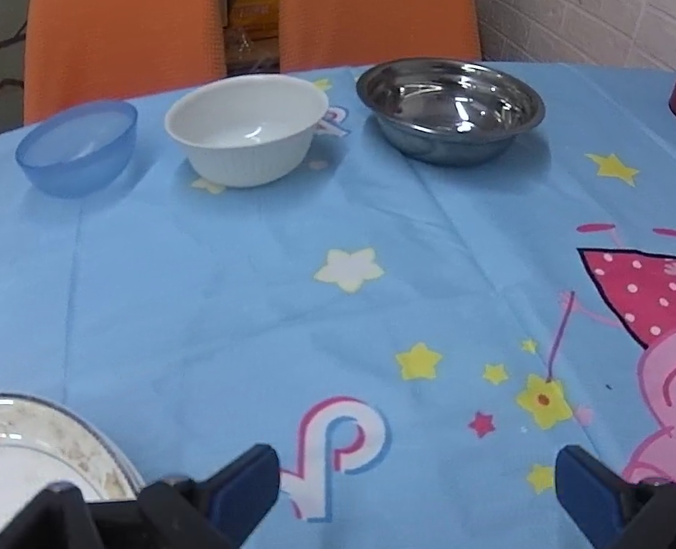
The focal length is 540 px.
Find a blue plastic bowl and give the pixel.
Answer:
(78,148)

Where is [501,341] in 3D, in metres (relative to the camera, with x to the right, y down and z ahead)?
(0.087, 0.036, 0.277)

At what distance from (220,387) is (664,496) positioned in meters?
0.216

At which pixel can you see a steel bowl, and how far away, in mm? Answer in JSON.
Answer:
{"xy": [451, 108], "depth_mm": 437}

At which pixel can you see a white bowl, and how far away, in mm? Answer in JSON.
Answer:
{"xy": [247, 130], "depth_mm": 424}

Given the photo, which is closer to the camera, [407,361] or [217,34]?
[407,361]

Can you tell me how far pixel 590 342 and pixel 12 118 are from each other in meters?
1.686

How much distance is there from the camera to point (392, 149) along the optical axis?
1.382 ft

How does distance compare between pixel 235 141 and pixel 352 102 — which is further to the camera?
pixel 352 102

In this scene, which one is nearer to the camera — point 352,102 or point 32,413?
point 32,413

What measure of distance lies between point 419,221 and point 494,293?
78mm

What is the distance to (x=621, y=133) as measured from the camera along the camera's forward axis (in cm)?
46.5

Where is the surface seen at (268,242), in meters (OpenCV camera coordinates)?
(-0.045, -0.021, 0.340)

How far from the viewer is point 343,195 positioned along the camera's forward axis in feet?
1.229

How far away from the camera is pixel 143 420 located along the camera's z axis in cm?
24.5

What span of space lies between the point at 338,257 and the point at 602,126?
328 mm

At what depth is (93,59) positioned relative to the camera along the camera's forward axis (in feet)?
2.727

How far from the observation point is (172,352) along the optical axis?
277 mm

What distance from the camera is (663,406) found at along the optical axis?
0.790 ft

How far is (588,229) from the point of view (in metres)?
0.349
